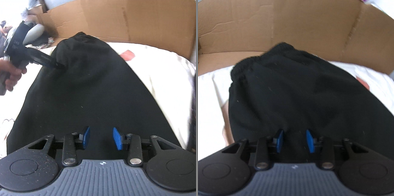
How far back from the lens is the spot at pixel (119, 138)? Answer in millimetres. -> 96
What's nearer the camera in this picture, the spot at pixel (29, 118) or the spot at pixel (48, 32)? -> spot at pixel (29, 118)
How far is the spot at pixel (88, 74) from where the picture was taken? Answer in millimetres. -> 281
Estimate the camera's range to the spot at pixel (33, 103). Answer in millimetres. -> 259
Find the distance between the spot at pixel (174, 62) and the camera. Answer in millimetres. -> 236
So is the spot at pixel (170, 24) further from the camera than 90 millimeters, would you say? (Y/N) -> Y
